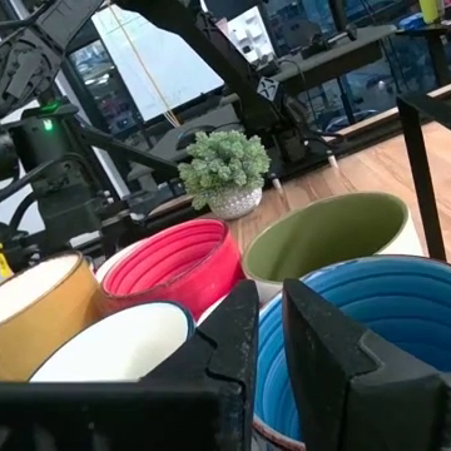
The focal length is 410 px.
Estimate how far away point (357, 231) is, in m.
0.252
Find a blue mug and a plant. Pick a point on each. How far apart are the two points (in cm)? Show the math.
Blue mug: pixel (420, 301), depth ≈ 14.8 cm
Plant: pixel (228, 167), depth ≈ 61.6 cm
Offset in the image plane ≈ 13.9 cm
Depth offset = 61.6 − 14.8 = 46.8 cm
Straight-line distance = √(offset in the image plane² + depth offset²) = √(13.9² + 46.8²) = 48.8 cm
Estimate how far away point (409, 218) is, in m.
0.202
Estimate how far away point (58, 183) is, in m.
0.426
